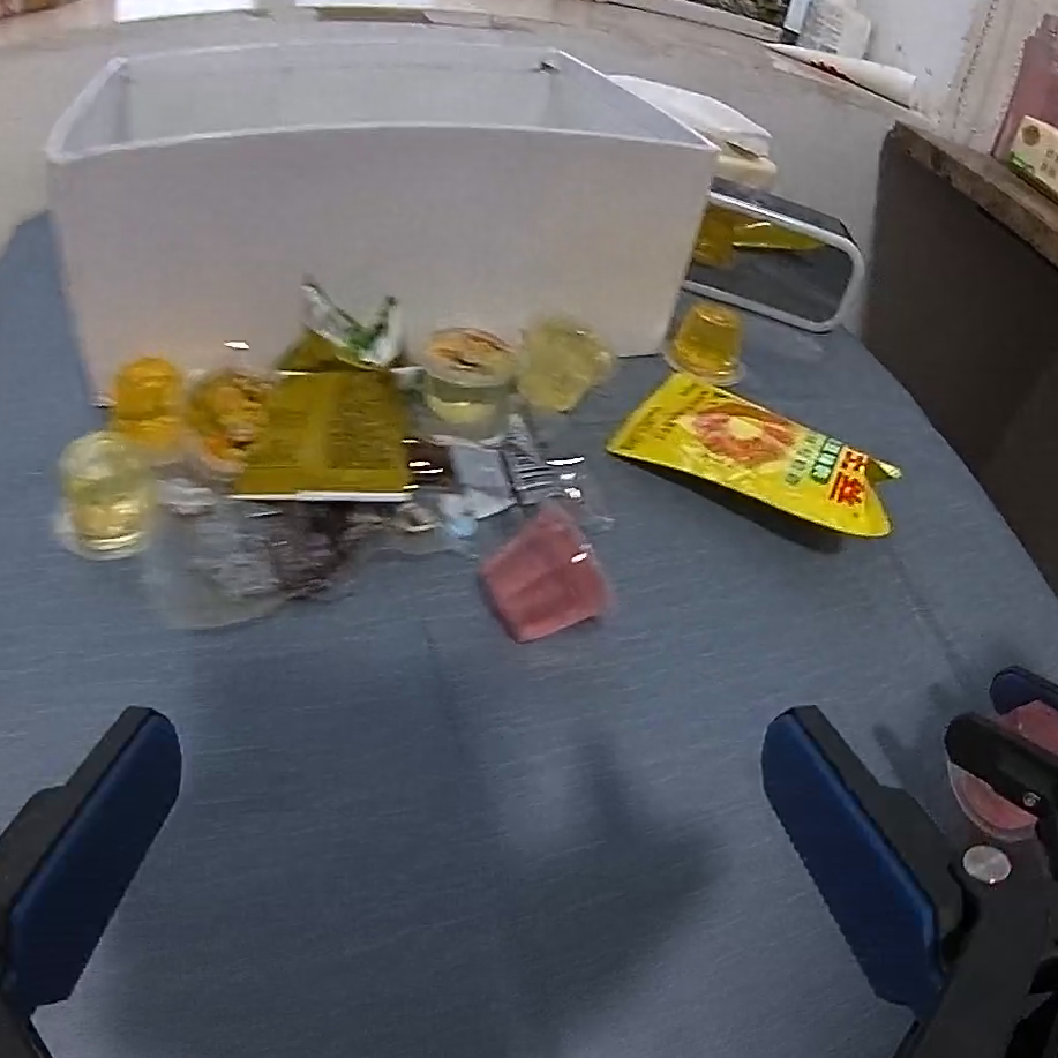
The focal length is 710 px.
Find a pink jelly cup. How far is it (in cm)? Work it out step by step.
Position in the image: (543, 580)
Edge pixels: (489, 601), (590, 551)
Apparent size = sqrt((590 - 489)^2 + (601 - 551)^2) = 113 px
Physical size ≈ 3.8 cm
Depth = focal length * physical size / apparent size = 710 * 3.8 / 113 = 23.9 cm
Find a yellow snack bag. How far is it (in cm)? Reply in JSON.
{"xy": [697, 429], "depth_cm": 30.6}
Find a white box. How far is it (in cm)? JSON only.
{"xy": [486, 185], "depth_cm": 26.6}
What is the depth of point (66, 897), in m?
0.07
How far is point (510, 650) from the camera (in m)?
0.23
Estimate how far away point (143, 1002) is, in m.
0.14
